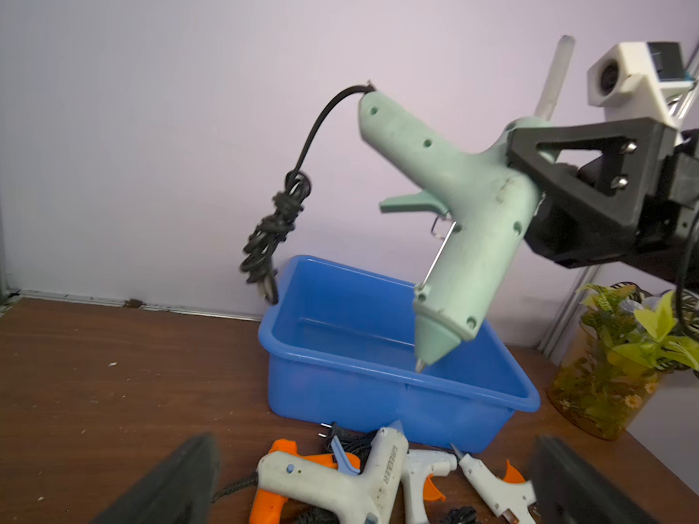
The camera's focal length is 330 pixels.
Direction to move the gripper sideways, away from the pale blue glue gun at (475, 190): left.
In terms of distance from the viewer, the orange trigger at (430, 492) is, compared with the pale blue glue gun at (475, 190), farther.
Along the image's vertical axis, the pale blue glue gun at (475, 190) is displaced from the orange trigger at (430, 492) in this direction: up.
Horizontally, the gripper falls on this side of the orange trigger at (430, 492) in the photo: left
